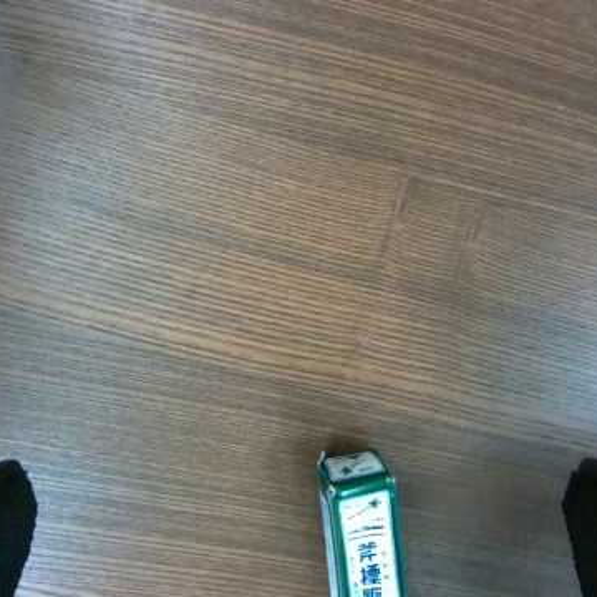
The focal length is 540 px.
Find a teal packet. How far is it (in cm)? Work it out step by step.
Position in the image: (359, 486)
Edges: (324, 528), (397, 521)
Size in pixels = sqrt((397 - 324)^2 + (528 - 521)^2) = 73 px
Physical size ≈ 3.1 cm
Distance from the camera = focal length * physical size / size in pixels = 540 * 3.1 / 73 = 22.9 cm
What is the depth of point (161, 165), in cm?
22.6
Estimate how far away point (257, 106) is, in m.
0.227
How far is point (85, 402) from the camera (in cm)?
23.3
